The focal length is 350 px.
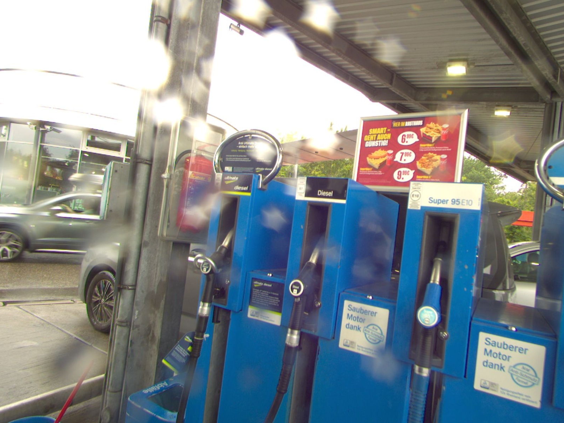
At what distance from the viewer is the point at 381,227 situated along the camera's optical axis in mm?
1447

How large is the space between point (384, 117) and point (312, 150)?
43.9ft

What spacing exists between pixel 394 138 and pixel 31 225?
791cm

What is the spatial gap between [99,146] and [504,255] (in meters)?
18.4

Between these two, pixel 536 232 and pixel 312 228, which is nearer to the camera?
pixel 536 232

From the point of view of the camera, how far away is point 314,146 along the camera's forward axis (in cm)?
1383

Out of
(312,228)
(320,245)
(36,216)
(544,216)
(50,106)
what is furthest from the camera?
(50,106)

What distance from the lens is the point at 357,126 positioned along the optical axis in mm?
1326

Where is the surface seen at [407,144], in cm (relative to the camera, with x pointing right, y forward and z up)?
(47, 128, 24)

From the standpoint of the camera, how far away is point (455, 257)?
214 cm

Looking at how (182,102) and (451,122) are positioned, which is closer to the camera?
(451,122)

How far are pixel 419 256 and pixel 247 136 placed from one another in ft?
4.44

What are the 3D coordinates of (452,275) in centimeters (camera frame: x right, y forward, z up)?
(108, 215, -39)

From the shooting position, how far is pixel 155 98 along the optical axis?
2.07 meters

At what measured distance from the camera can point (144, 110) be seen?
2127mm

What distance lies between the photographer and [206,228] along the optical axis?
187 centimetres

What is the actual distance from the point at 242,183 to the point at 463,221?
2.58 feet

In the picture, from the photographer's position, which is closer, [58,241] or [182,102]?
[182,102]

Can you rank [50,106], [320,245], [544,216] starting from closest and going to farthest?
[544,216], [320,245], [50,106]

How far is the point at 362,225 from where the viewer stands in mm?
1258

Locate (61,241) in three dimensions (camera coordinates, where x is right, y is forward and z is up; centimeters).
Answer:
(-458, 746, -60)

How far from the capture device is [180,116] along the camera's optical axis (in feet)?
6.81

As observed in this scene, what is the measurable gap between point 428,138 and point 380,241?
445 millimetres
